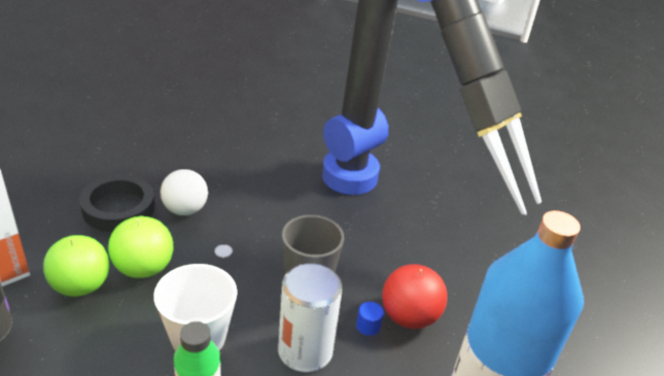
Say the depth of the surface at [332, 89]. Measure in centimetres. Round it.
131 cm
Guess how far the surface at [113, 188] is from the lens. Measure in centimetres. Round it.
99 cm
More than 100 cm between the camera and the can near [309, 316]? Return a boolean.
False
Could you estimate how far the ball near [183, 192] is from the camera? Measure in centimetres. Round it.
93 cm
In this picture, how far from the camera is the cylinder near [370, 318]? Measure in centimetres. Round it.
81 cm
Which is further off, the surface at [360, 100] or the surface at [542, 318]?
The surface at [360, 100]
